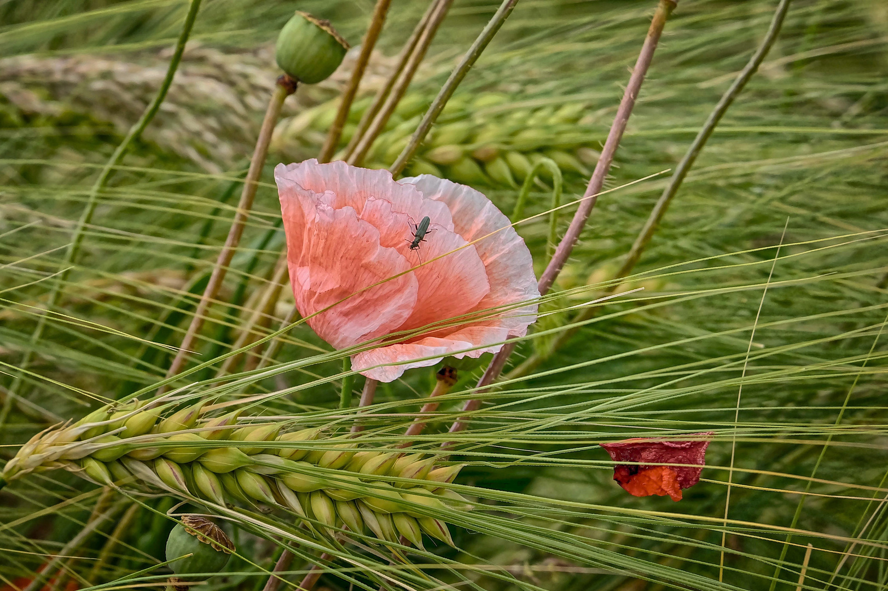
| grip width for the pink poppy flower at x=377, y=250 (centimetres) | 5.3 |
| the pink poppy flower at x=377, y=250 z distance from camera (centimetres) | 16.7 |
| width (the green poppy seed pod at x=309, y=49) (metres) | 0.017 |
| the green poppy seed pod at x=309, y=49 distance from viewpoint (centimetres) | 22.2 |
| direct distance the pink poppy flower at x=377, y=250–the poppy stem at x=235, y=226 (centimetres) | 7.6 |
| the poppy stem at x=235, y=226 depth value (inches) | 9.1 |
